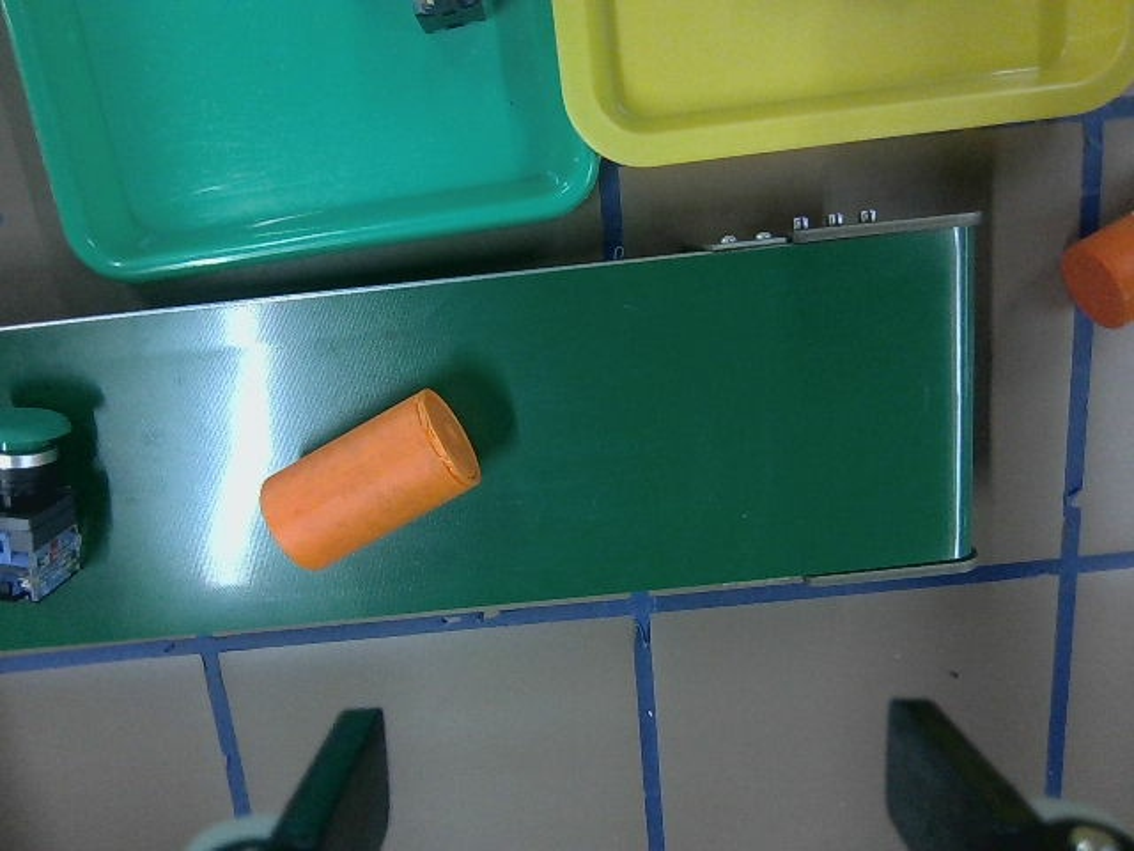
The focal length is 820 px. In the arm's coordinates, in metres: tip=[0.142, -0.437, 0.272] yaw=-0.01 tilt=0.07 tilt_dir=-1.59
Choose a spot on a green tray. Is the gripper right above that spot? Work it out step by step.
Green tray: at (215, 132)
Where the gripper would land: (598, 469)
Offset right in the image ≈ -0.178 m
Offset up in the image ≈ 0.156 m
Image right, in the arm's axes = (cos(yaw), sin(yaw)) = (cos(-0.01), sin(-0.01)) = (1.000, -0.010)
Image up, in the arm's axes = (-sin(yaw), cos(yaw)) = (0.010, 1.000)
Move = offset right × image right + offset up × image up = -0.178 × (1.000, -0.010) + 0.156 × (0.010, 1.000) = (-0.176, 0.158) m
Target = tip + move = (0.142, -0.437) + (-0.176, 0.158) = (-0.034, -0.279) m
Length of the move = √((-0.176)² + 0.158²) = 0.237 m
Lined up (within 0.02 m)? 0.237 ≥ 0.02, so no
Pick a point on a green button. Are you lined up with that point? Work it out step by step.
Green button: at (29, 429)
Where the gripper would land: (598, 469)
Offset right in the image ≈ -0.236 m
Offset up in the image ≈ 0.028 m
Image right, in the arm's axes = (cos(yaw), sin(yaw)) = (cos(-0.01), sin(-0.01)) = (1.000, -0.010)
Image up, in the arm's axes = (-sin(yaw), cos(yaw)) = (0.010, 1.000)
Move = offset right × image right + offset up × image up = -0.236 × (1.000, -0.010) + 0.028 × (0.010, 1.000) = (-0.236, 0.030) m
Target = tip + move = (0.142, -0.437) + (-0.236, 0.030) = (-0.094, -0.407) m
Length of the move = √((-0.236)² + 0.030²) = 0.238 m
Lined up (within 0.02 m)? 0.238 ≥ 0.02, so no
